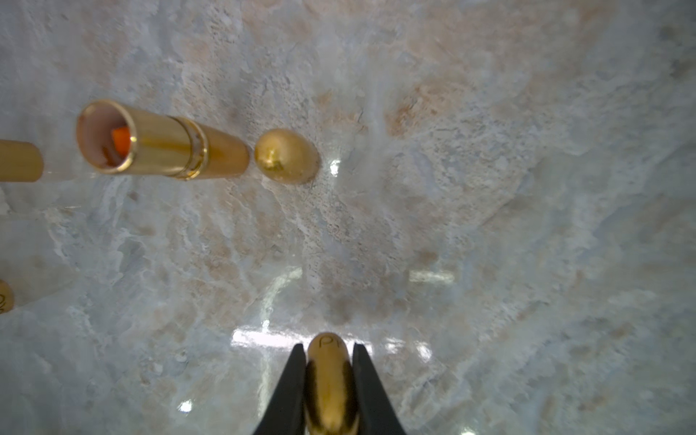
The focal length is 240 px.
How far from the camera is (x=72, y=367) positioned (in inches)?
5.57

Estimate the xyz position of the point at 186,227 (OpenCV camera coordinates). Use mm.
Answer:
(-74, 5, 123)

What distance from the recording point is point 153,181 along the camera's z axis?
122 mm

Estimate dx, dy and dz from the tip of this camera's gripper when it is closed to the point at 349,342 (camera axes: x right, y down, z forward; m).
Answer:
(0.008, 0.008, 0.027)

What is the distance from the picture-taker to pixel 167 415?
139 mm

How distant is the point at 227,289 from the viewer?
4.94 inches

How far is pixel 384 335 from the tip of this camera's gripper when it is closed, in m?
0.035

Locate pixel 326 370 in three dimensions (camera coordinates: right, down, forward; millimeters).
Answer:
(-2, 45, 77)

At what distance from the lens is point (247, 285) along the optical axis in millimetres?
124

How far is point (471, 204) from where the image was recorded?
4.25 inches

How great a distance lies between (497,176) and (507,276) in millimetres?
43

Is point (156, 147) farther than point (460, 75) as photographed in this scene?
No

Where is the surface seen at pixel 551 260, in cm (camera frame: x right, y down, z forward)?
(9.7, 1.8, 10.8)

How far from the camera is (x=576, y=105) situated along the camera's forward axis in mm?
99

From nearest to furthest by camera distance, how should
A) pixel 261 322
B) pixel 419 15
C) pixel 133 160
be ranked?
pixel 133 160 < pixel 419 15 < pixel 261 322

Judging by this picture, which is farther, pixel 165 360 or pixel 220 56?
pixel 165 360

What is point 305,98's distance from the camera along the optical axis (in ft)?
0.358

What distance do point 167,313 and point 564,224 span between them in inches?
7.72

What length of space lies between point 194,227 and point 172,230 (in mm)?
12

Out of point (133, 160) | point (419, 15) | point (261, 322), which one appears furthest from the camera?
point (261, 322)

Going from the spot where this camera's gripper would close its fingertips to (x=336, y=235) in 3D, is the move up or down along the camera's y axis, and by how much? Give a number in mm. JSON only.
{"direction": "up", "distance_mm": 43}

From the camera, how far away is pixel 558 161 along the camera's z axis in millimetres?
102

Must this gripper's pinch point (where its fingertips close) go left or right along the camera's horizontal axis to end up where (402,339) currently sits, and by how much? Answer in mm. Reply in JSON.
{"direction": "right", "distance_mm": 34}

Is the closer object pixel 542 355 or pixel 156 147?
pixel 156 147

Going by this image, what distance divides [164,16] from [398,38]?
106 mm

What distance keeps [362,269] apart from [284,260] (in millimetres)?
38

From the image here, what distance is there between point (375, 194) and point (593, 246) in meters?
0.096
